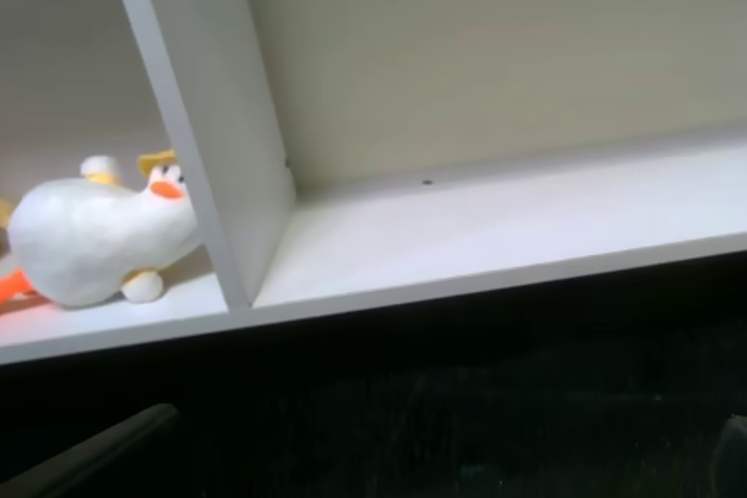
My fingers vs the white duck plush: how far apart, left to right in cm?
19.4 cm left, approximately.

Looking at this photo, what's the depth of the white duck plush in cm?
29.8 cm.

